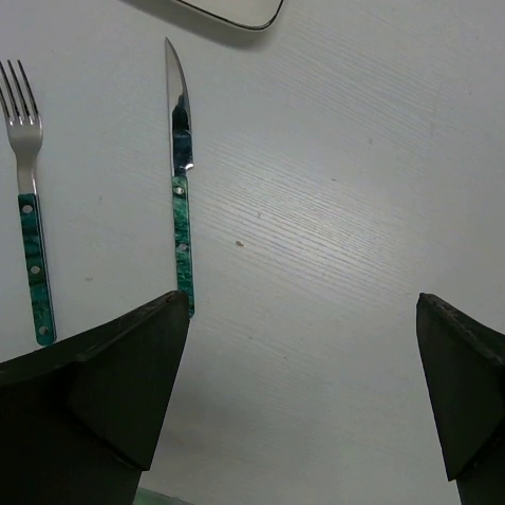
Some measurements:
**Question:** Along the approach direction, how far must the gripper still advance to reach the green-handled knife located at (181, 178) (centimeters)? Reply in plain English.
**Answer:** To be level with the green-handled knife located at (181, 178), the gripper must still advance 18.4 centimeters.

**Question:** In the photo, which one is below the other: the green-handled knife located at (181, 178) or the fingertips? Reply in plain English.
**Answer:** The fingertips appear below the green-handled knife located at (181, 178) in the photo.

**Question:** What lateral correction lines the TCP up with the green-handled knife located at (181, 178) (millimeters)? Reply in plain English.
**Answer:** The lateral move that lines the hand up with the green-handled knife located at (181, 178) is 107 millimeters left.

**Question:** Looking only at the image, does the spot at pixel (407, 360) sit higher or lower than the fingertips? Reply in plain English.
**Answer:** In the image, the spot at pixel (407, 360) appears lower than the fingertips.

